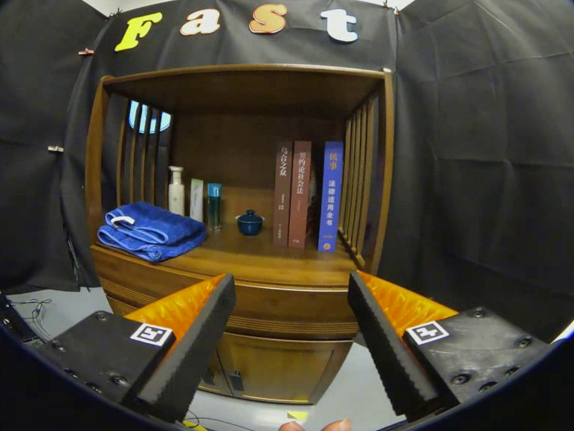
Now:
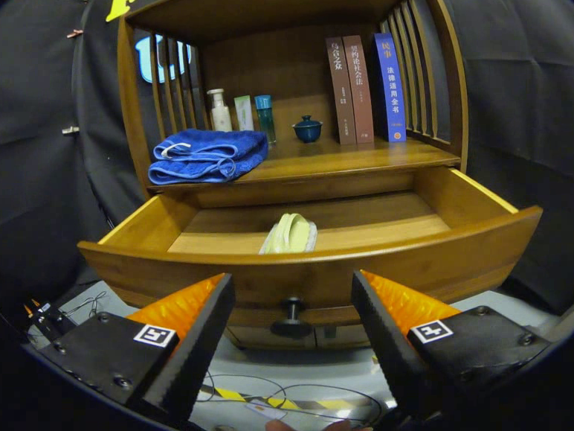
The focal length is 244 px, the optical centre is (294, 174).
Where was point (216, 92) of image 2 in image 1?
[176, 170]
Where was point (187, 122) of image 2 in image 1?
[145, 190]
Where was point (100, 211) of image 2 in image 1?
[63, 230]
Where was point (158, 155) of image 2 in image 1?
[108, 220]
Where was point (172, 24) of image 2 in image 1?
[150, 96]
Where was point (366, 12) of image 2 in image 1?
[333, 109]
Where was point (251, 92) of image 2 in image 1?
[209, 174]
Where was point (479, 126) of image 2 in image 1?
[434, 227]
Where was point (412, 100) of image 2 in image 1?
[351, 211]
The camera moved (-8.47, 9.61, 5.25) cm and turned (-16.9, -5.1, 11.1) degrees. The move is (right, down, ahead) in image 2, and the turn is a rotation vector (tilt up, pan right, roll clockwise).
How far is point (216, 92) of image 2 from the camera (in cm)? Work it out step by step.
Match in image 1: (176, 170)
Lens distortion: too large to triangulate
Estimated depth ≈ 55.2 cm
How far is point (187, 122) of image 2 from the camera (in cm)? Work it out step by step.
Match in image 1: (145, 190)
Lens distortion: too large to triangulate
Estimated depth ≈ 56.1 cm
